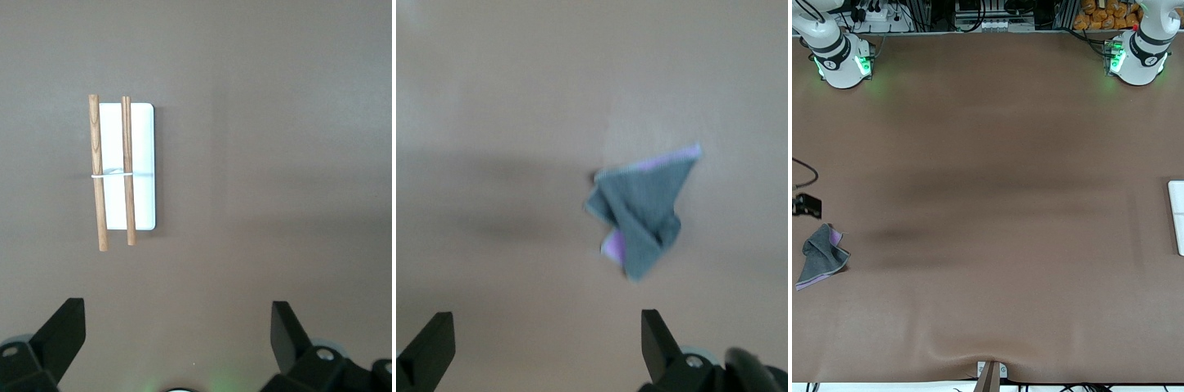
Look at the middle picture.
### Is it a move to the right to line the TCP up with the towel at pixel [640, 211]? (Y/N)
Y

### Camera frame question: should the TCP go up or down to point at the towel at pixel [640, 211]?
Up

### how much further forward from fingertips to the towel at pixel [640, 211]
255 mm

